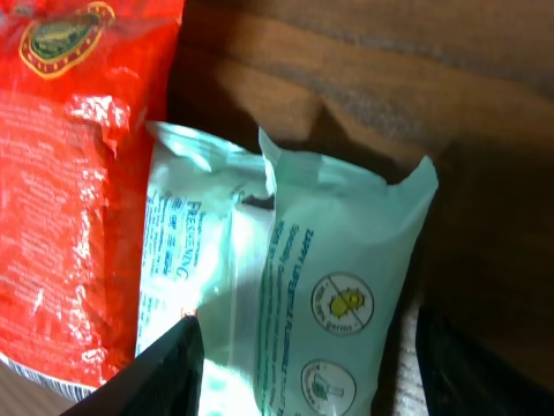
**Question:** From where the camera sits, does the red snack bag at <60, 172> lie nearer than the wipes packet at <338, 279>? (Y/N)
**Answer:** N

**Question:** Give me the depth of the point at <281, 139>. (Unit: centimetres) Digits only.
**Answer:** 11.1

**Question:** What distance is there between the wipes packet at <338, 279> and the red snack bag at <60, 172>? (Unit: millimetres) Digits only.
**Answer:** 82

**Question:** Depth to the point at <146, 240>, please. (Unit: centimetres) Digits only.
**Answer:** 10.4

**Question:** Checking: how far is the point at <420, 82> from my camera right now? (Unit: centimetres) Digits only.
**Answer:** 9.1

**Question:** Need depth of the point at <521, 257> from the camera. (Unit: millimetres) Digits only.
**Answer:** 84

